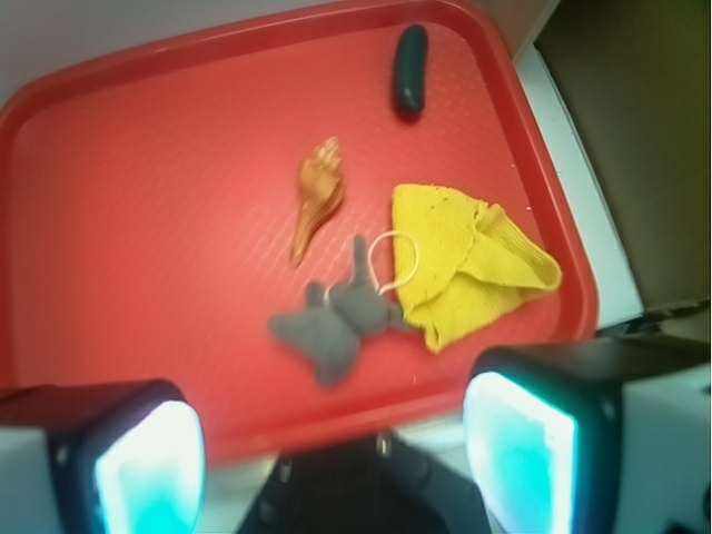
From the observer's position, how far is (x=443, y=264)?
0.224 metres

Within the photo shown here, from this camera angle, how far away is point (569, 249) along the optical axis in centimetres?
23.5

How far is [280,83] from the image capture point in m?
0.281

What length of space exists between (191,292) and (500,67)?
10.89 inches

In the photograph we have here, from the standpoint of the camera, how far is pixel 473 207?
23.2cm

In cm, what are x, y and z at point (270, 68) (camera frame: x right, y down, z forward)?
(-5.3, -16.1, 28.4)

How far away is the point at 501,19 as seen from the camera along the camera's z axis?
261 mm

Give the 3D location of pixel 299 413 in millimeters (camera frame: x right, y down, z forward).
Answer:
(-24, 89, 231)

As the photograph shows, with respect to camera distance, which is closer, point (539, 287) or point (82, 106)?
point (539, 287)

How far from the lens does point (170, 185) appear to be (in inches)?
10.48

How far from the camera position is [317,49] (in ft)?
0.941

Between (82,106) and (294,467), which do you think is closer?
(294,467)

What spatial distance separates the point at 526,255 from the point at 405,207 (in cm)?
7.9

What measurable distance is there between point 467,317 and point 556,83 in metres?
0.211

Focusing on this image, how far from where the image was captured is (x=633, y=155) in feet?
0.760

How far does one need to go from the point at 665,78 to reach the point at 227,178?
0.290 m

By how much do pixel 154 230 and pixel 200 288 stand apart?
57mm

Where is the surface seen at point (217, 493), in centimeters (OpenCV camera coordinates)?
(-7.8, 14.3, 23.0)

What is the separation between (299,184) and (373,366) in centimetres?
12.7

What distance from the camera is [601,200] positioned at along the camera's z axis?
0.265 meters
